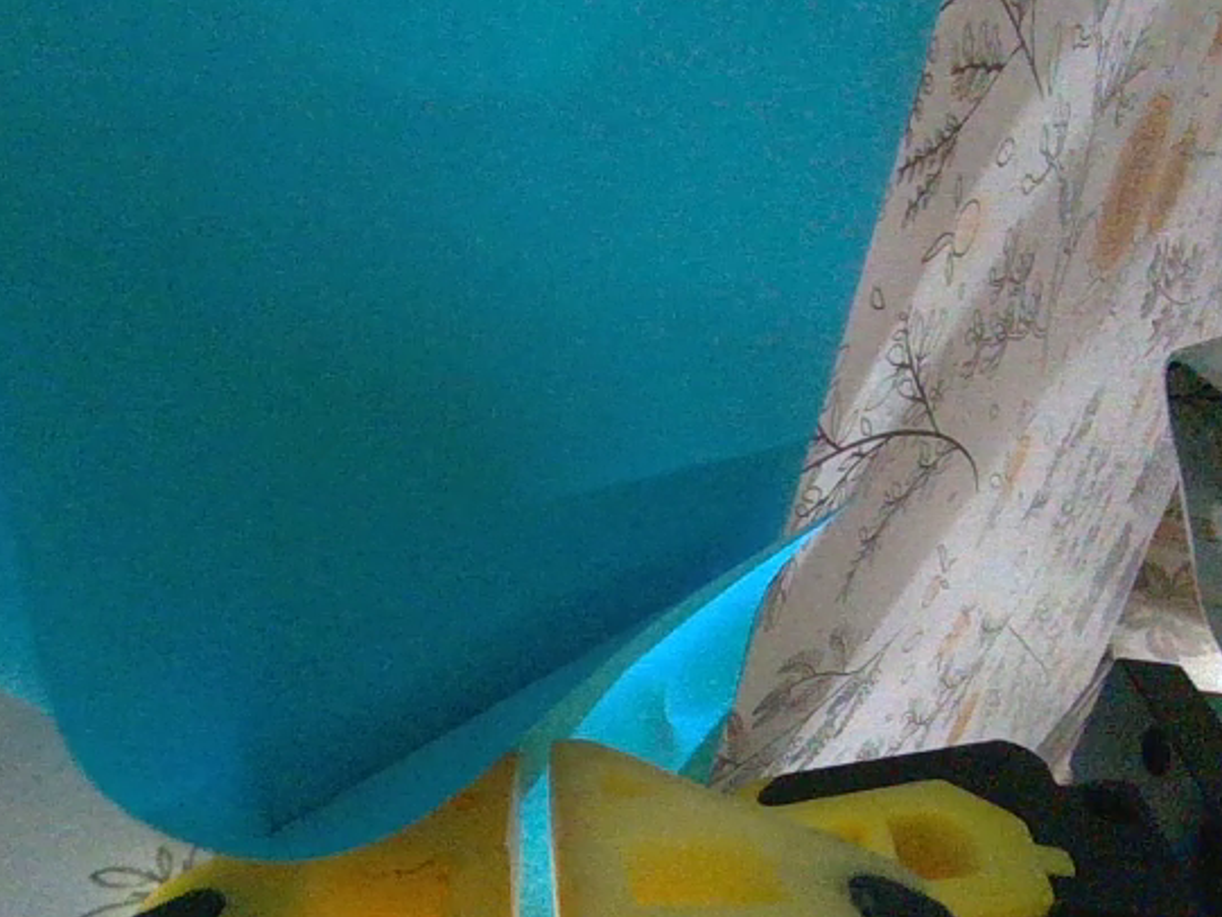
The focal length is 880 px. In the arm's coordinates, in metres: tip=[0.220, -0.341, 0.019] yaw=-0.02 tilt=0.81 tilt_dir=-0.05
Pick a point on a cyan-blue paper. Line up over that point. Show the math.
Cyan-blue paper: at (412, 258)
Where the gripper would land: (513, 770)
Offset right in the picture ~ -0.010 m
Offset up in the picture ~ 0.058 m
Picture right, in the arm's axes = (cos(yaw), sin(yaw)) = (cos(-0.02), sin(-0.02)) = (1.000, -0.020)
Picture up, in the arm's axes = (-sin(yaw), cos(yaw)) = (0.020, 1.000)
Move = offset right * picture right + offset up * picture up = -0.010 * (1.000, -0.020) + 0.058 * (0.020, 1.000) = (-0.009, 0.058) m
Goal = tip + move = (0.220, -0.341) + (-0.009, 0.058) = (0.211, -0.283) m
Distance to move = sqrt((-0.009)**2 + 0.058**2) = 0.059 m
Lined up before moving (within 0.02 m)? 0.059 >= 0.02, so no
